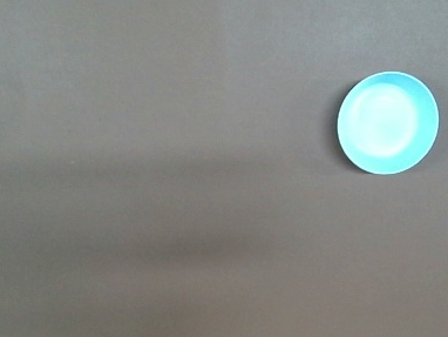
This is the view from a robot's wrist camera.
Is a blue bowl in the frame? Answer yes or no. yes
